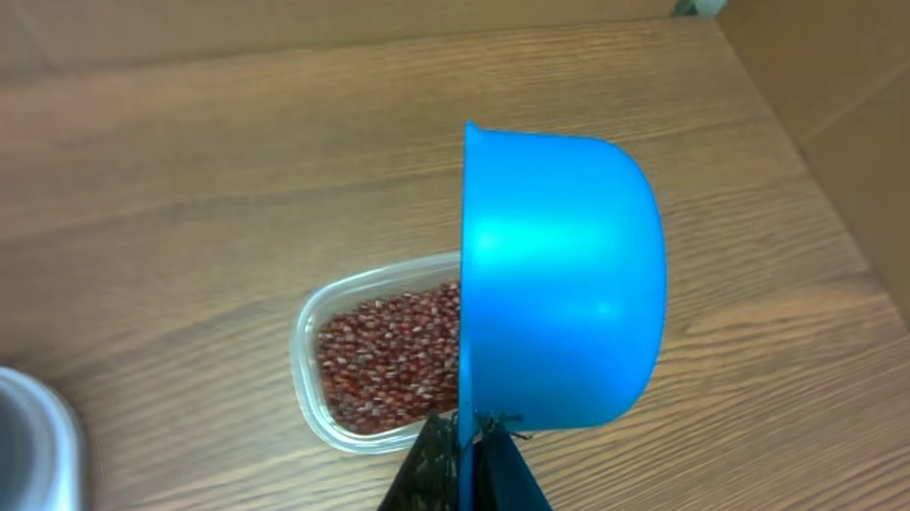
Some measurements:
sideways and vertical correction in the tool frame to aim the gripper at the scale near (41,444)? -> Shift 26.0 centimeters left and 14.3 centimeters down.
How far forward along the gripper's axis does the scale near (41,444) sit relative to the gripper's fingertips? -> 14.4 centimeters in the pointing direction.
